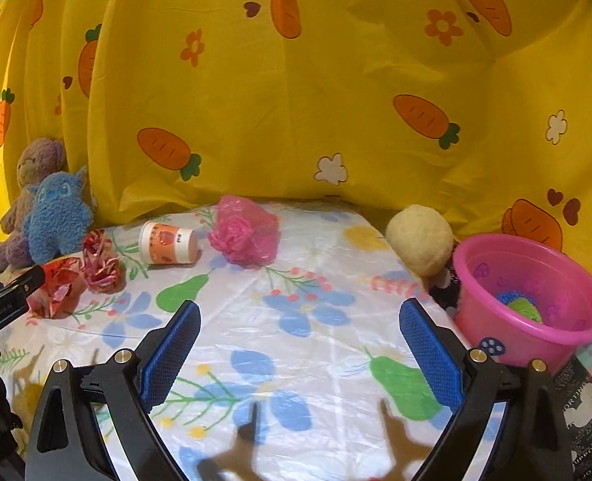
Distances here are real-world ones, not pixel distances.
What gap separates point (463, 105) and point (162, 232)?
63.4cm

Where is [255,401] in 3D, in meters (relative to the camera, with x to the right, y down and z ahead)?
(-0.035, 0.138, 0.182)

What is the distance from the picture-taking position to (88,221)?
1.341 feet

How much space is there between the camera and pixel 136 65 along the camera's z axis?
35.4 cm

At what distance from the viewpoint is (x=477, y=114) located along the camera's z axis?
1.325ft

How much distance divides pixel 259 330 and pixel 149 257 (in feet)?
0.703

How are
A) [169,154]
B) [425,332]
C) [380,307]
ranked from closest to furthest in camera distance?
1. [425,332]
2. [380,307]
3. [169,154]

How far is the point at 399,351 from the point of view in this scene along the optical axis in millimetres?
222

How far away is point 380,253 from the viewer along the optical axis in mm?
381

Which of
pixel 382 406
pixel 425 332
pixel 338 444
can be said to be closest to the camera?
pixel 425 332

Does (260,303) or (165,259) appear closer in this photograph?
(260,303)

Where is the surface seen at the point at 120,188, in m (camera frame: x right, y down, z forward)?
(-0.364, -0.105, 0.423)

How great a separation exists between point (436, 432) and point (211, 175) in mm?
547

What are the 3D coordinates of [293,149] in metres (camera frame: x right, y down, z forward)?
(-0.005, -0.156, 0.412)

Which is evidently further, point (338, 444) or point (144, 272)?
point (144, 272)

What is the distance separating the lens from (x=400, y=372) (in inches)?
7.87

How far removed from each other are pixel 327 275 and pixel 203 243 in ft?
0.760

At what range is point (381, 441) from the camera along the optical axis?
142mm

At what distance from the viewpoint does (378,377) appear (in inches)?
7.84

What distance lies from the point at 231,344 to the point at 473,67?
666mm

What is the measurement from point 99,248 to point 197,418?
0.287m

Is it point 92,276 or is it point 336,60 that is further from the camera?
point 336,60

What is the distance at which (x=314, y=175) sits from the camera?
440 mm
